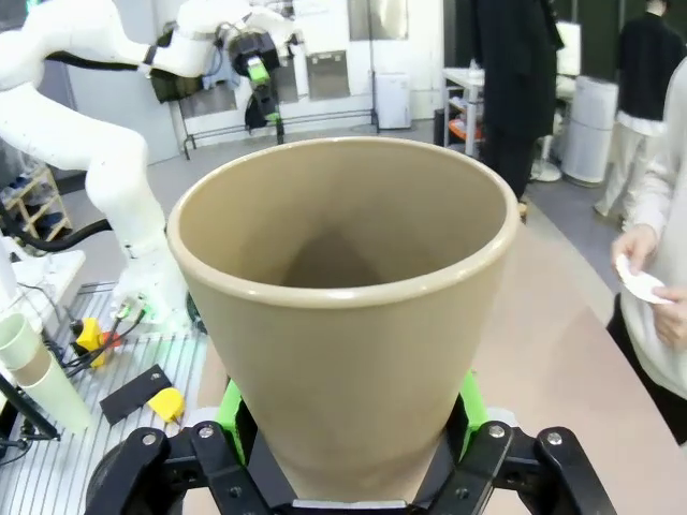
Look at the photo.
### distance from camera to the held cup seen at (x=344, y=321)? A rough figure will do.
62 mm

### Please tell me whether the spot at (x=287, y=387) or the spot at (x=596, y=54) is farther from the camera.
the spot at (x=596, y=54)

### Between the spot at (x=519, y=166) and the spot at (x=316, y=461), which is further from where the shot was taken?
the spot at (x=519, y=166)

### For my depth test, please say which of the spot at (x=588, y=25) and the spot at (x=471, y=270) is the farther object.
the spot at (x=588, y=25)

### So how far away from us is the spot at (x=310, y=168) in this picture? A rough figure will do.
122 mm

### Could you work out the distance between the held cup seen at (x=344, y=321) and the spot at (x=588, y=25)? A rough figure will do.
4956 mm

